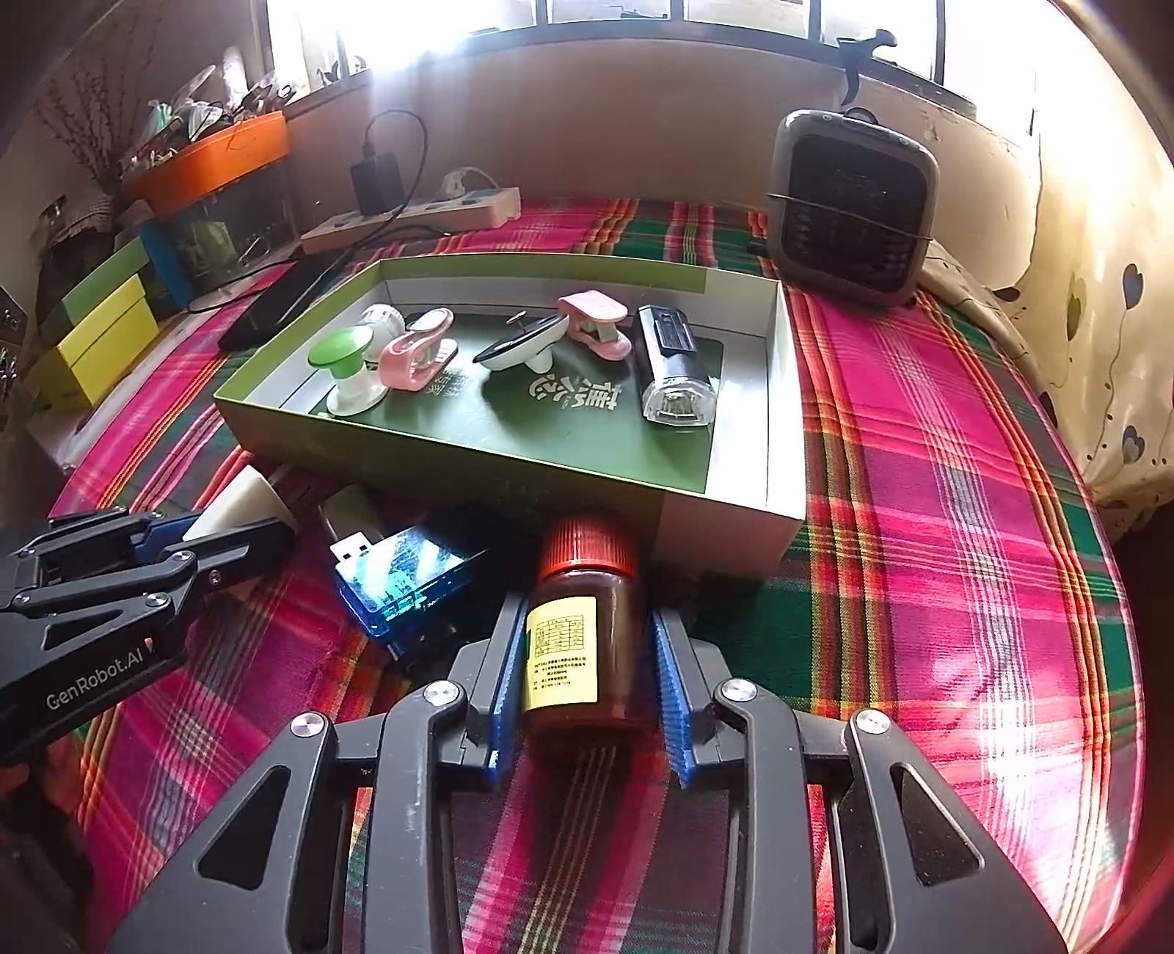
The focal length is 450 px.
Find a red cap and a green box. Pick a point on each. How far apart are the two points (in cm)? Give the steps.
Red cap: at (585, 541), depth: about 11.4 cm
Green box: at (523, 442), depth: about 17.3 cm
Gap in the image plane: about 4.0 cm
Depth gap = 17.3 - 11.4 = 5.9 cm
Straight-line distance = sqrt(gap in the image plane^2 + depth gap^2) = sqrt(4.0^2 + 5.9^2) = 7.1 cm
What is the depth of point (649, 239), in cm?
32.6
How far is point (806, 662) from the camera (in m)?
0.115
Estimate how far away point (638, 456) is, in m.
0.167
